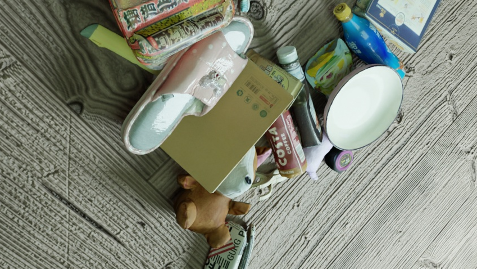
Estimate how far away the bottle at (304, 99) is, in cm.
96.1
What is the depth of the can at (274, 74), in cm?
89.2
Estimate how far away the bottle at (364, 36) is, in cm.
102.8
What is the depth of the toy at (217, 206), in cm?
89.5
